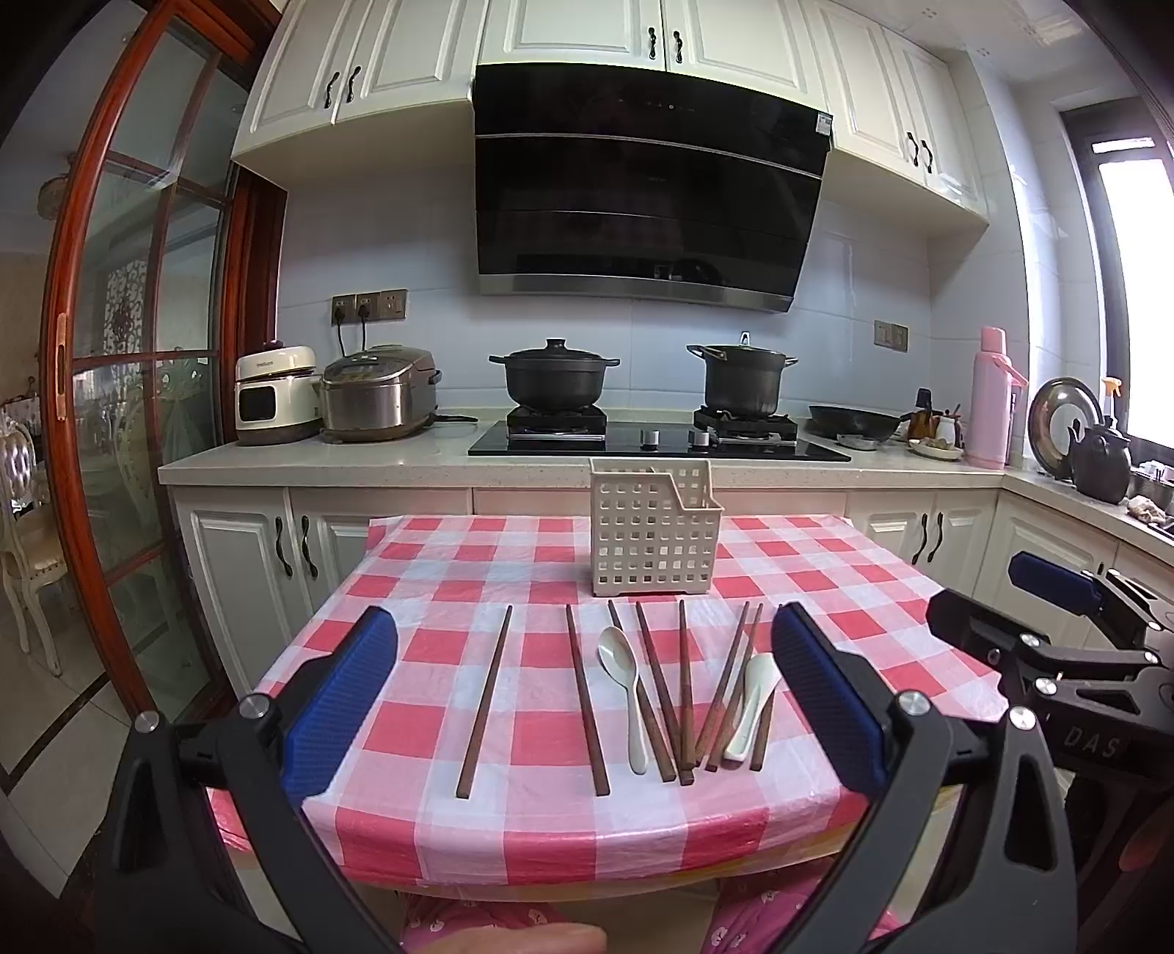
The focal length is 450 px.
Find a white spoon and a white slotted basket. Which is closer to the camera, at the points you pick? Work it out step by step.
White spoon: pixel (617, 657), depth ≈ 39.6 cm
White slotted basket: pixel (654, 514), depth ≈ 48.6 cm
Depths: 39.6 < 48.6
Answer: white spoon
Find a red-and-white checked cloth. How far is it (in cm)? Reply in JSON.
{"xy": [389, 816], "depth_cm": 20.9}
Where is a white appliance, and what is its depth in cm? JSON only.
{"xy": [279, 385], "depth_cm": 89.5}
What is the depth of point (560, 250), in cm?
107.0
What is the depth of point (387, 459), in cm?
78.3
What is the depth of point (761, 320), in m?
1.292
